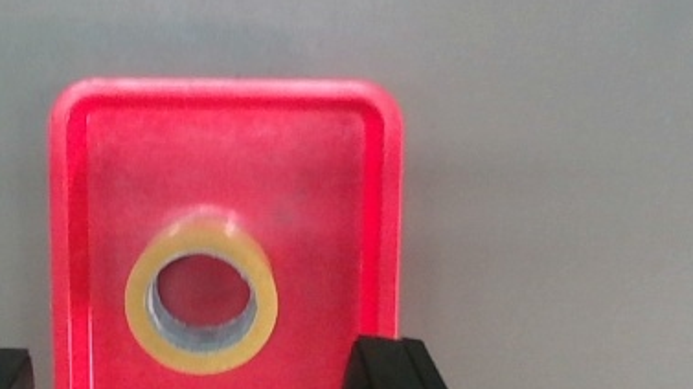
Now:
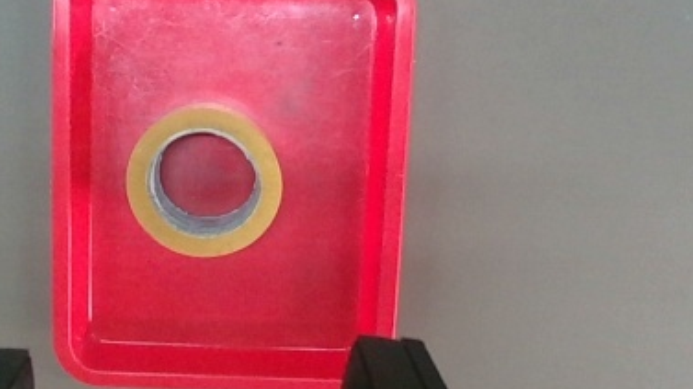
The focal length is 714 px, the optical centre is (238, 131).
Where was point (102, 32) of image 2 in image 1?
[97, 151]
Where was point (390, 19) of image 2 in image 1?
[378, 131]
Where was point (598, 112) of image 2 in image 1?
[585, 214]
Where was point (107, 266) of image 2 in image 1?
[108, 379]
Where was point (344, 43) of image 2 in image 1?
[334, 154]
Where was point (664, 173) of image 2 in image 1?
[653, 271]
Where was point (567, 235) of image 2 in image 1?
[560, 335]
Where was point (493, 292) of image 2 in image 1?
out of view
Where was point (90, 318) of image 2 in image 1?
out of view
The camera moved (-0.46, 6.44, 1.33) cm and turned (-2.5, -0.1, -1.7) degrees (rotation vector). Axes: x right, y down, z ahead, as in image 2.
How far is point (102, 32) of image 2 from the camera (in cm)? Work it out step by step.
In image 1: (97, 151)
Lens distortion: small
With the camera's turn undone = (97, 151) rotated by (2.5, 0.1, 1.7) degrees = (98, 116)
Parallax in y = 116 − 32 = 84 px
Pixels from centre = 116 − 131 = -15 px
Depth = (focal length × move down − pixels from centre × move ahead) ÷ parallax = (714 × 6.44 − (-15) × 1.33) ÷ 84 = (4598.16 − (-19.95)) ÷ 84 = 4618.11 ÷ 84 = 55.0 cm
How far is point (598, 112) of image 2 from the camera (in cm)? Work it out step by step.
In image 1: (585, 214)
Lens distortion: small
With the camera's turn undone = (585, 214) rotated by (2.5, 0.1, 1.7) degrees = (583, 193)
Parallax in y = 193 − 112 = 81 px
Pixels from centre = 193 − 131 = 62 px
Depth = (focal length × move down − pixels from centre × move ahead) ÷ parallax = (714 × 6.44 − 62 × 1.33) ÷ 81 = (4598.16 − 82.46) ÷ 81 = 4515.7 ÷ 81 = 55.7 cm
